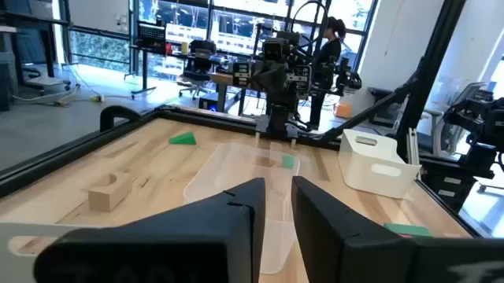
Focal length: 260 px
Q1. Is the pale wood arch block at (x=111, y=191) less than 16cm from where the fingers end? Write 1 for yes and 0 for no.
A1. 0

